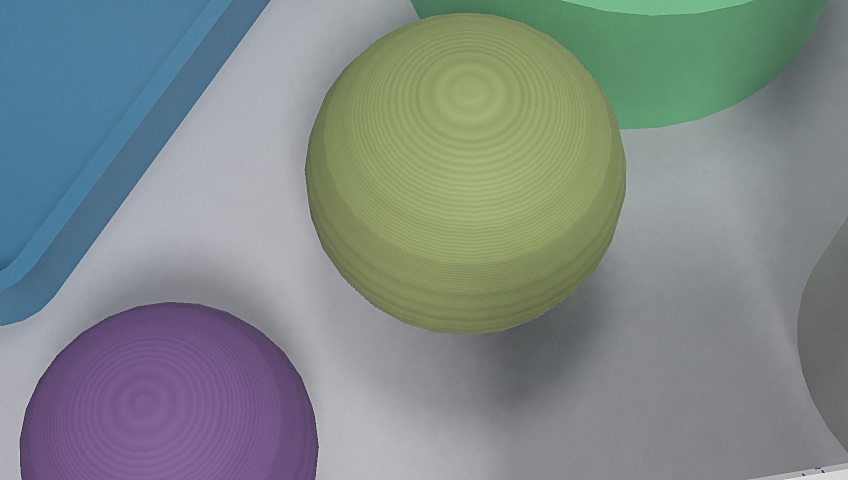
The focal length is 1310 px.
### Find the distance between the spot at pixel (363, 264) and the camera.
256 millimetres

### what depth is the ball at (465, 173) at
241 millimetres

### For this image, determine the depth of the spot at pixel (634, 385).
290 millimetres

